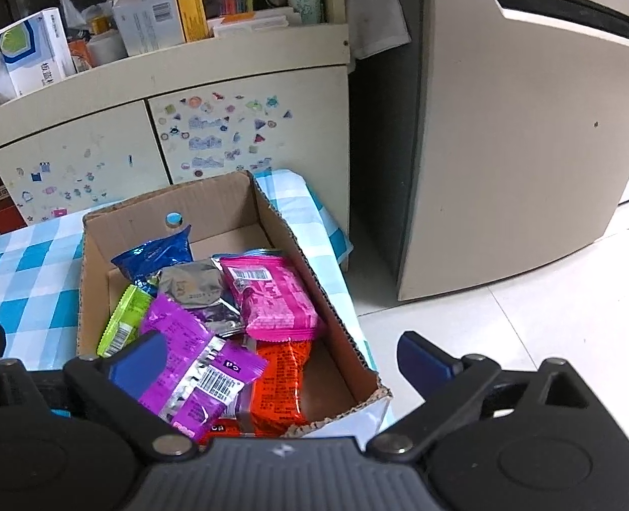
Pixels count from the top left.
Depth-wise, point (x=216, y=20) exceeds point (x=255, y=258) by 7.5 cm.
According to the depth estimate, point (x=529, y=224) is 59.3 cm from the camera.
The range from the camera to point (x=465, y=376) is 8.0 cm.
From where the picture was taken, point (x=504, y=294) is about 68.5 cm away.
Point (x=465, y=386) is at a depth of 7.7 cm.
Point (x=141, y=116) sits 41.6 cm from the camera.
